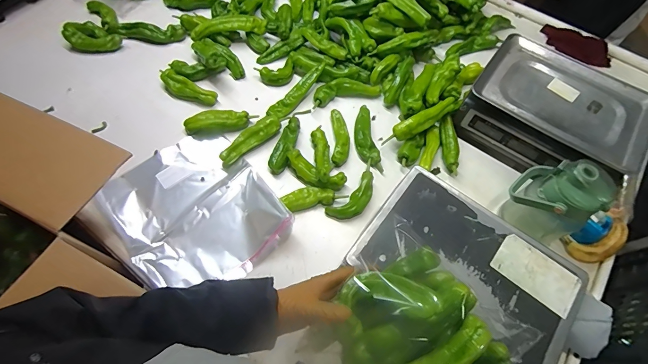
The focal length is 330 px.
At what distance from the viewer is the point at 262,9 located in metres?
0.920

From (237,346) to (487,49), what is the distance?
3.063ft

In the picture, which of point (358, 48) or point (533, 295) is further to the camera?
point (358, 48)

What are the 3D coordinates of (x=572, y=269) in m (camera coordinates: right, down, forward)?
(0.401, 0.142, 0.531)

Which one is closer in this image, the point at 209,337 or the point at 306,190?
the point at 209,337

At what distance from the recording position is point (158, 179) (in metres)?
0.675

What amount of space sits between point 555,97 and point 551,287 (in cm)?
40.8

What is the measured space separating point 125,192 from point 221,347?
0.449m

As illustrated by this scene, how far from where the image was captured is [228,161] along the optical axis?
696 millimetres

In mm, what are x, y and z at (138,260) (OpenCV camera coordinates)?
(-327, 139, 581)

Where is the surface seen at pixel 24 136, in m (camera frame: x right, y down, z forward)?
(-0.460, -0.071, 0.505)

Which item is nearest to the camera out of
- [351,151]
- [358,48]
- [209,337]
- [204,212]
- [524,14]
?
[209,337]

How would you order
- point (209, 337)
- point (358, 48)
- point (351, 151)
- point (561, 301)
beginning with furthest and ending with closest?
point (358, 48), point (351, 151), point (561, 301), point (209, 337)

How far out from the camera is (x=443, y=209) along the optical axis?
572 millimetres

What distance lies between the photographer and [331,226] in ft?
2.177

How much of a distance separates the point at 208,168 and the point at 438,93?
54.7 cm

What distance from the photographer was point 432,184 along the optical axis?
0.590 m

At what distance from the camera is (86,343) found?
26.5 cm

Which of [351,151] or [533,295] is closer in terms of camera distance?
[533,295]

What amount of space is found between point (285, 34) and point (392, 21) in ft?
0.855

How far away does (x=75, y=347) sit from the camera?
0.837 feet

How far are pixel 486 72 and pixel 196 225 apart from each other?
67.2 centimetres

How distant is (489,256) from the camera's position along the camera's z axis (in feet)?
1.770
